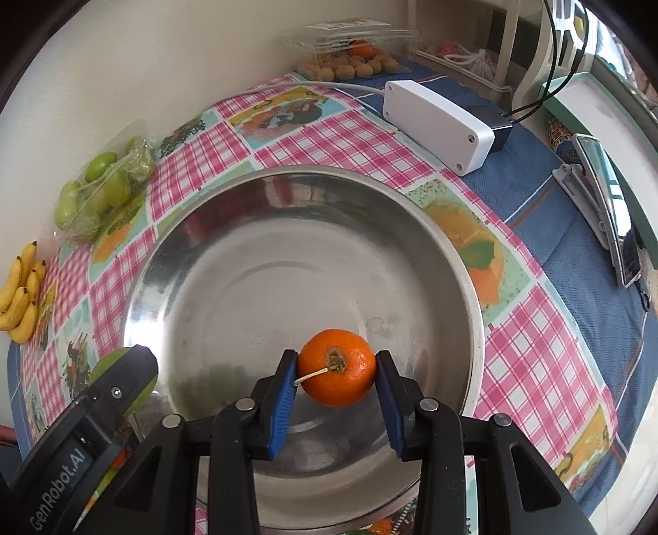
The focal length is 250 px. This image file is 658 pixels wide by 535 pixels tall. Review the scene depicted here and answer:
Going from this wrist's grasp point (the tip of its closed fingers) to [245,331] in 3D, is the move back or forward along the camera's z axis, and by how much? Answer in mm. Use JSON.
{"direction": "forward", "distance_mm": 33}

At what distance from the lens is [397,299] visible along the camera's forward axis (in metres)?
0.15

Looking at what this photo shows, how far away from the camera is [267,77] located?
288 millimetres

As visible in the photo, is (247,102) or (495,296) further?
(247,102)

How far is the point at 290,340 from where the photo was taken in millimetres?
157

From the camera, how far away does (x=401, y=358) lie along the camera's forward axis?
0.471ft

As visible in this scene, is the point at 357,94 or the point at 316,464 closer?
the point at 316,464

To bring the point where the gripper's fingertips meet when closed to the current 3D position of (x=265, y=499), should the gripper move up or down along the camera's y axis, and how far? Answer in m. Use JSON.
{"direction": "down", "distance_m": 0.089}

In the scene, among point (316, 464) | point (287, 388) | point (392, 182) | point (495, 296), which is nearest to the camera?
point (287, 388)

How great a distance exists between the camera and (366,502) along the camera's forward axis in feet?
0.32

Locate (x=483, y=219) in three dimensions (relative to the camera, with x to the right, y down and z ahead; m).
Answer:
(0.120, -0.057, 0.171)

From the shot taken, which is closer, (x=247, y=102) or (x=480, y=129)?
(x=480, y=129)

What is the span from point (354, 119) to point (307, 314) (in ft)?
0.69

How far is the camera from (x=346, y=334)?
11.6 cm

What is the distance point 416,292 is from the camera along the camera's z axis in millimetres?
150

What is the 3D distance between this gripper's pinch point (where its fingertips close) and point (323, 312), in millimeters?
39

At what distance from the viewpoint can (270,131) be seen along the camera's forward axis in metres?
0.23

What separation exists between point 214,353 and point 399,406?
0.13m

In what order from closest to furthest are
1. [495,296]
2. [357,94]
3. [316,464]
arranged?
[316,464], [495,296], [357,94]

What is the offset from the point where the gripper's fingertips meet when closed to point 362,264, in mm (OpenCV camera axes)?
(18, -54, 37)

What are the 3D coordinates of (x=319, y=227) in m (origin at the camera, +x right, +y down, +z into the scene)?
(-0.010, -0.044, 0.177)

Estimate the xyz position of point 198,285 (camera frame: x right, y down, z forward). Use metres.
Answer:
(-0.104, -0.003, 0.175)

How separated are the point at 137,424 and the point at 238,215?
17.1 cm

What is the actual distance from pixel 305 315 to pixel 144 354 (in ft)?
0.33

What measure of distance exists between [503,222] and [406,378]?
16.0 centimetres

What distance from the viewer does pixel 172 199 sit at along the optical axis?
211mm

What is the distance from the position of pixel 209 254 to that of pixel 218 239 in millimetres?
14
